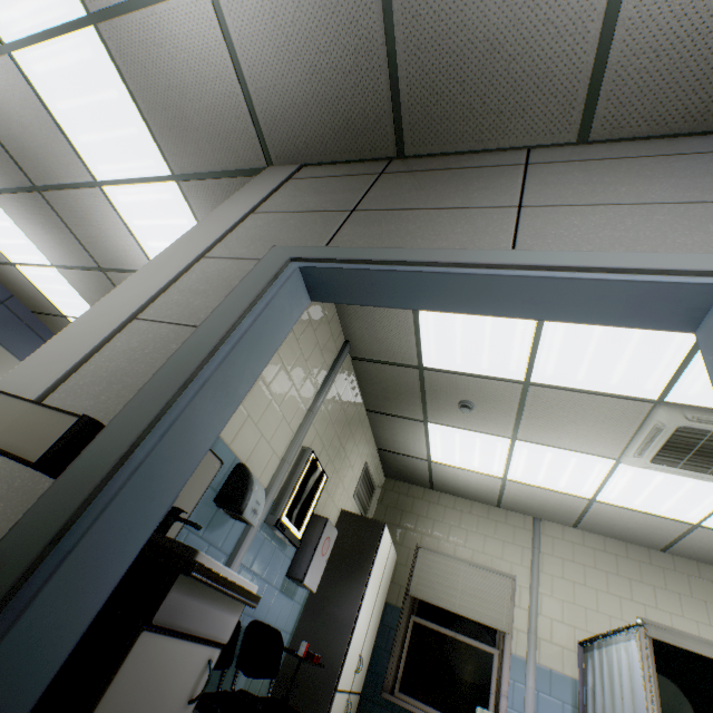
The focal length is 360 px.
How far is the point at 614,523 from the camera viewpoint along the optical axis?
4.56m

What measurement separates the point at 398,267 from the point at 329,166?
146cm

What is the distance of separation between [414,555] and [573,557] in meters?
2.12

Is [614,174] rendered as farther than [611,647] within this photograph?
No

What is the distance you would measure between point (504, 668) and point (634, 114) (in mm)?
5445

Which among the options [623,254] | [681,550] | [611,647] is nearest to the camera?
[623,254]

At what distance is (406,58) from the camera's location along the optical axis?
1.91 metres

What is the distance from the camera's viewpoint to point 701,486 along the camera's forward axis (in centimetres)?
350

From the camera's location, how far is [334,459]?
13.0 feet

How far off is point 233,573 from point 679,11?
9.89ft

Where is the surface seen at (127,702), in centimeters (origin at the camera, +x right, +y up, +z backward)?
(-75, -113, -117)

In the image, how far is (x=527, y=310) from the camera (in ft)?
4.42

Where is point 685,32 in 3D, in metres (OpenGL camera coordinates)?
(1.40, 1.38, -1.52)

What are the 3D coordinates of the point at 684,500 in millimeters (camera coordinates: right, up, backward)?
(3453, -1518, -3752)

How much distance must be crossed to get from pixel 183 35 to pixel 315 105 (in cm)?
92

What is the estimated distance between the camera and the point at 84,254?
173 inches

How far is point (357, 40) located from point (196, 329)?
181 centimetres

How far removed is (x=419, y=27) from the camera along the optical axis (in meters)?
1.80

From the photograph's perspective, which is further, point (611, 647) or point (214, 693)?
point (611, 647)

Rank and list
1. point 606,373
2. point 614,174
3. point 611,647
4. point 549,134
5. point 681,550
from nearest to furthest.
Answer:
point 614,174
point 549,134
point 606,373
point 611,647
point 681,550

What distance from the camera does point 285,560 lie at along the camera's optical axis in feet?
10.6

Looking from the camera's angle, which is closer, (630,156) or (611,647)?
(630,156)

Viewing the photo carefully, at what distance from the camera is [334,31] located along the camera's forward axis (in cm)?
193
